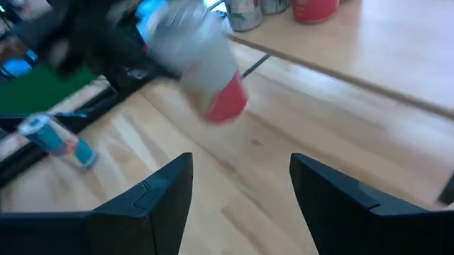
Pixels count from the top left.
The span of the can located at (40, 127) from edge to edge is 5.1 cm.
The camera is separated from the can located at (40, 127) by 38.8 cm.
